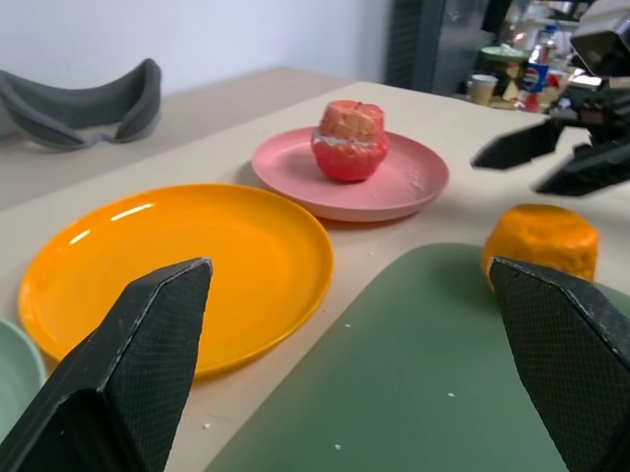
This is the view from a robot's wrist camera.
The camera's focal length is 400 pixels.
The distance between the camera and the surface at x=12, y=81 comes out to 42.7 centimetres.
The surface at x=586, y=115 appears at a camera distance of 27.1 centimetres.
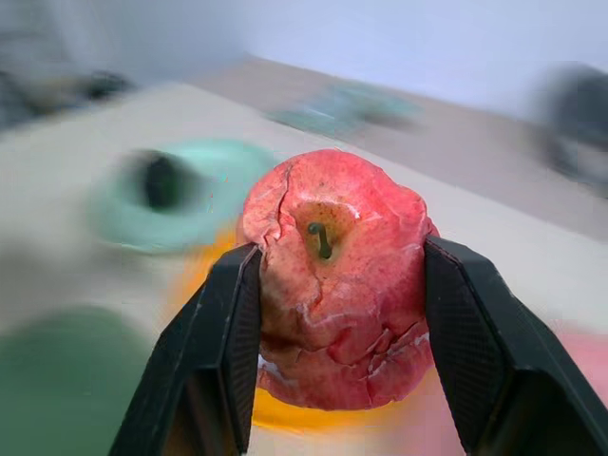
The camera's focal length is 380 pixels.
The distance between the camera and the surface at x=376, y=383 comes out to 9.3 centimetres.
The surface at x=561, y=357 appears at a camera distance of 5.9 centimetres.
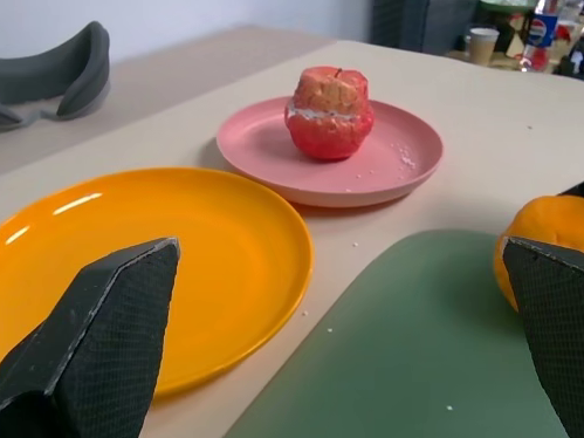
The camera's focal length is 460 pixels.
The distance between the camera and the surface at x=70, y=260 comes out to 28.5 centimetres.
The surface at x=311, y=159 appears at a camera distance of 39.3 centimetres.
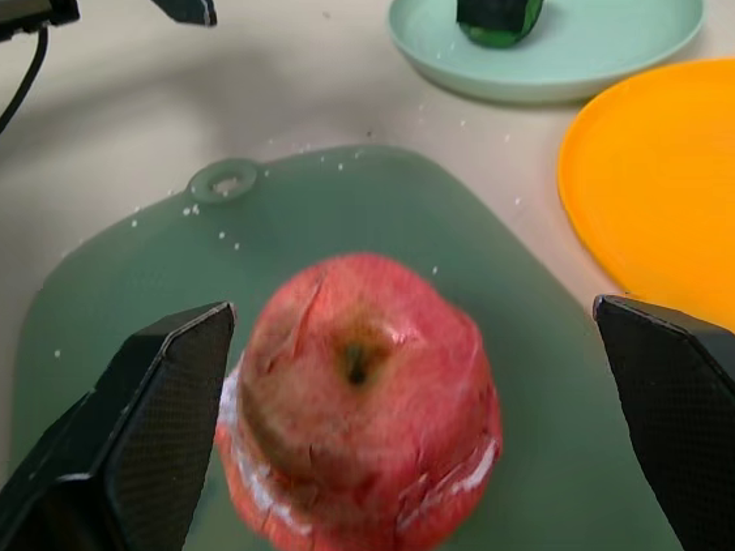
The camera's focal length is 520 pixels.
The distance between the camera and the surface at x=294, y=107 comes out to 31.5 centimetres.
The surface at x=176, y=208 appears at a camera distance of 26.0 centimetres.
